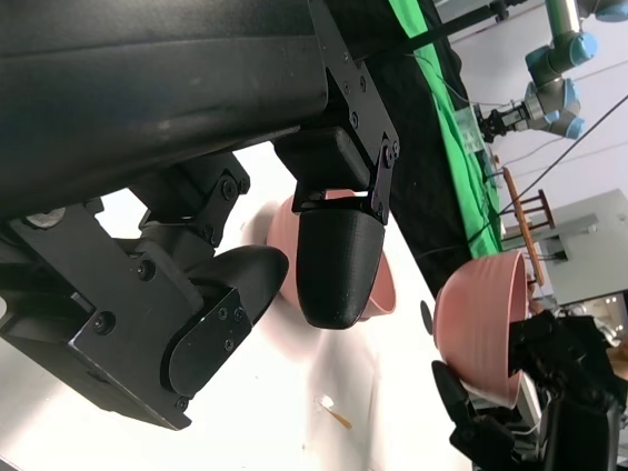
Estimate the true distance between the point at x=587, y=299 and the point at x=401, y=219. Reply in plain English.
About 0.86 m, straight-line.
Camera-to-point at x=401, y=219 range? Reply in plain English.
About 1.07 m.
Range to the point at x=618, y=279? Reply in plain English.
Roughly 1.43 m from the viewpoint.
